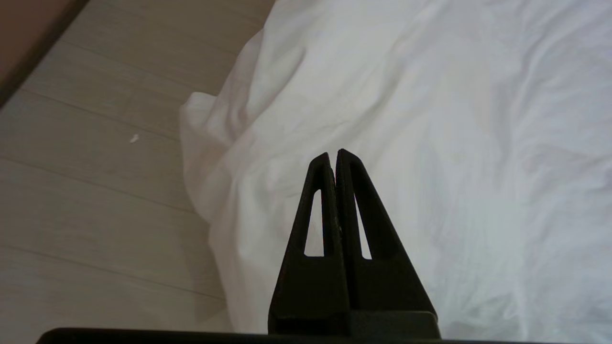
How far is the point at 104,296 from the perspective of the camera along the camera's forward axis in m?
0.736

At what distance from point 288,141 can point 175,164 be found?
27.33 inches

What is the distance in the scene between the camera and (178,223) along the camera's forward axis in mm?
841

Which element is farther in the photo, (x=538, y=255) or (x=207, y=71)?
(x=207, y=71)

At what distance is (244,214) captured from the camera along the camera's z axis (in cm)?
30.4

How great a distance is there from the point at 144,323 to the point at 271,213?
654 mm

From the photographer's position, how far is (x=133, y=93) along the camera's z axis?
935 mm

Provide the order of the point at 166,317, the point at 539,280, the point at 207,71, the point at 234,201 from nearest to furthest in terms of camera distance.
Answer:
the point at 234,201, the point at 539,280, the point at 166,317, the point at 207,71

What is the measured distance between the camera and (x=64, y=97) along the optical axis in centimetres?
86.8

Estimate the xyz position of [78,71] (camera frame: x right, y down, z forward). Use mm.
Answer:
(-675, -311, 907)

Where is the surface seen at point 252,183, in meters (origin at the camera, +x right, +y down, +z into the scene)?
(-0.052, 0.007, 0.300)

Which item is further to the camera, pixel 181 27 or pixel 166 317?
pixel 181 27

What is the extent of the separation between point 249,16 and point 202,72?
337 millimetres

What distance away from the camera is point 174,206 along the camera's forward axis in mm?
855

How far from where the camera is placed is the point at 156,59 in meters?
1.001

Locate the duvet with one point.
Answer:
(431,120)

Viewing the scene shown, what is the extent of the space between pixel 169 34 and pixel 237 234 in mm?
1004

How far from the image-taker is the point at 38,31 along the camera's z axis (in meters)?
0.894
